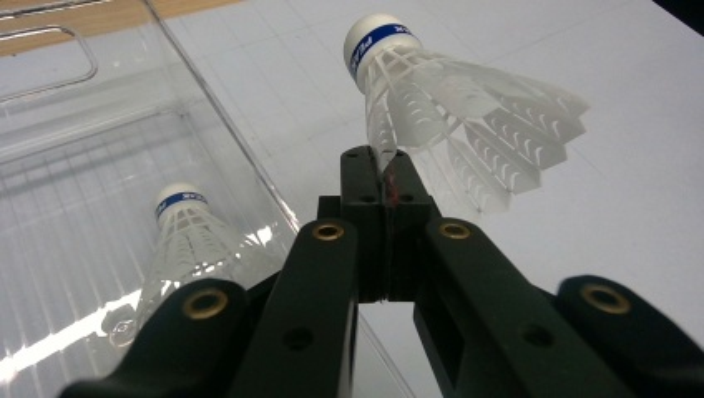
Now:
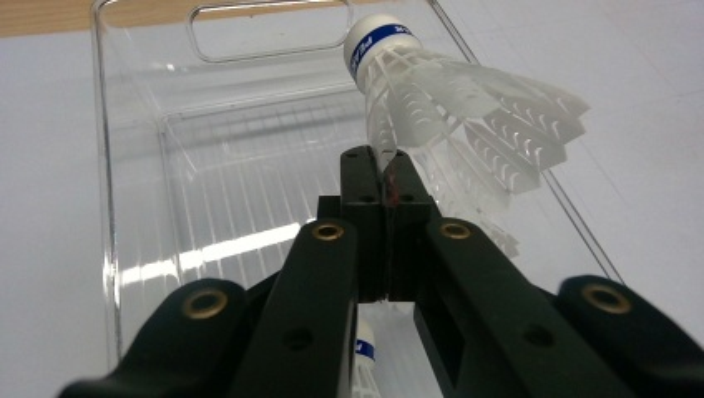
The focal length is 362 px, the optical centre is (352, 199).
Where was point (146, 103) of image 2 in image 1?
out of view
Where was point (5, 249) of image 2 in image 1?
out of view
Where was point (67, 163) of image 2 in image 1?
out of view
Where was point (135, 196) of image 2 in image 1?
out of view
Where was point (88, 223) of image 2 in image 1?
out of view
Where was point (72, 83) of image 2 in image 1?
out of view
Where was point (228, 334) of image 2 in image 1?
on the gripper
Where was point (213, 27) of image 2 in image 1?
out of view
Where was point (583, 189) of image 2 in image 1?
hidden
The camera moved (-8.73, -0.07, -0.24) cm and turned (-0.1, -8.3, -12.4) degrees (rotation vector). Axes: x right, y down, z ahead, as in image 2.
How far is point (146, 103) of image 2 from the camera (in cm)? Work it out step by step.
Match in image 1: out of view, so can't triangulate
Depth ~ 22.2 cm
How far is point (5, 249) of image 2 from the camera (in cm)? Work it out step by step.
Match in image 1: out of view, so can't triangulate
Depth ~ 17.3 cm
